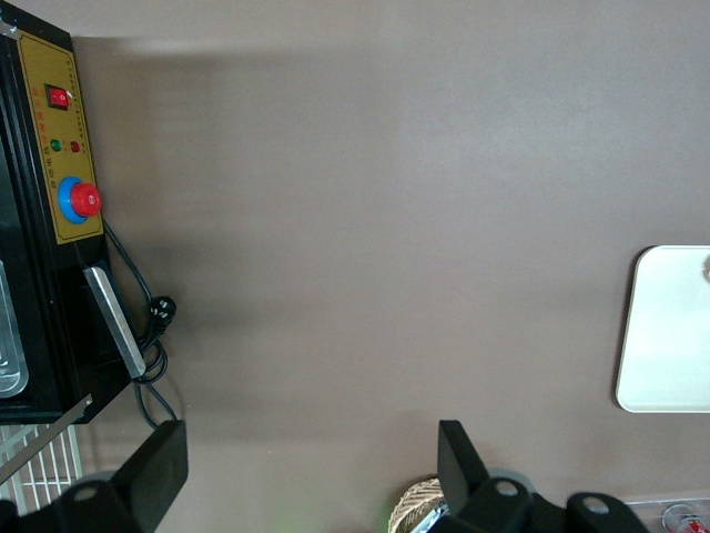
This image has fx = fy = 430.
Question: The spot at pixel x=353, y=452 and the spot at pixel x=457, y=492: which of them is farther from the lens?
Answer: The spot at pixel x=353, y=452.

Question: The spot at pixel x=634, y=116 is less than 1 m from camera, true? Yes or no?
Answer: Yes.

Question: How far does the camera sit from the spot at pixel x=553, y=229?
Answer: 0.597 m.

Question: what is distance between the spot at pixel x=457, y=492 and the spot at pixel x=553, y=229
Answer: 0.557 m.

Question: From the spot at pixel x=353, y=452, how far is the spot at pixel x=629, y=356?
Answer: 0.443 m.

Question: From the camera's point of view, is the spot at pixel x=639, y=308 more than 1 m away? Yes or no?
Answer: No.

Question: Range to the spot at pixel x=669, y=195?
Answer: 0.586 m.

